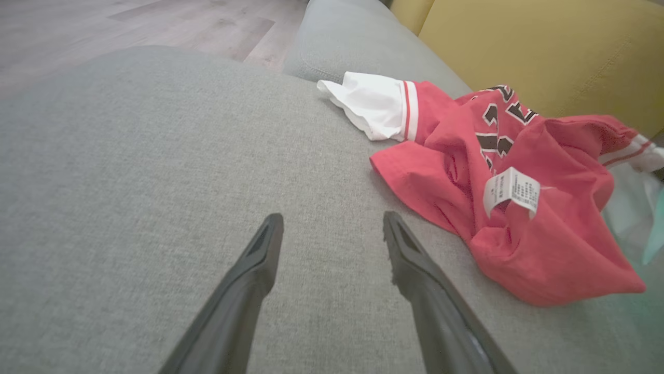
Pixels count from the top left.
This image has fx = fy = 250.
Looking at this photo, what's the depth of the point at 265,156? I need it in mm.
~214 millimetres
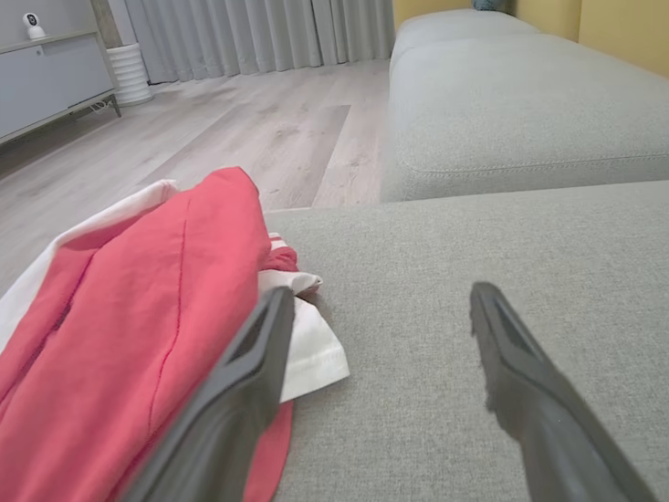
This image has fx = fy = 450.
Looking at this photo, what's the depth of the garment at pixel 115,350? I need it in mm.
~205 millimetres
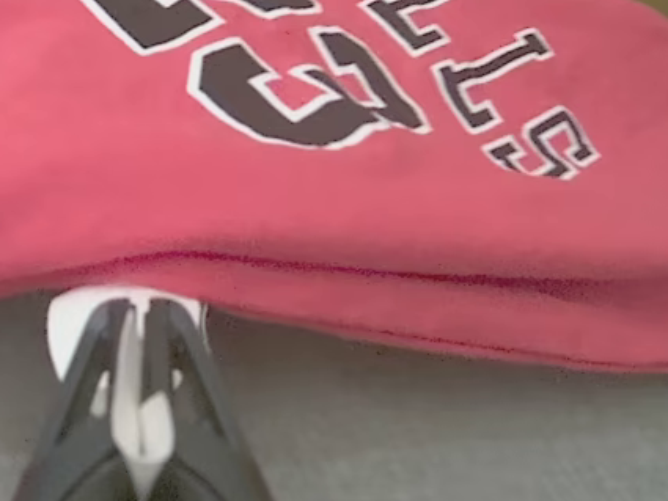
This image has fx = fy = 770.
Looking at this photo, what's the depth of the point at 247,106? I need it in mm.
~173 millimetres
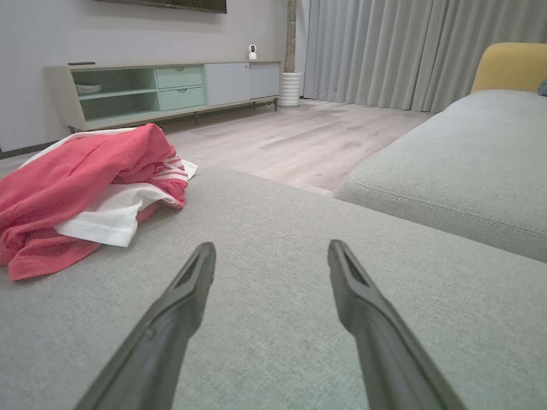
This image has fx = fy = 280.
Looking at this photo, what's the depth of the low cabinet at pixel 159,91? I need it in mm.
~2058 millimetres
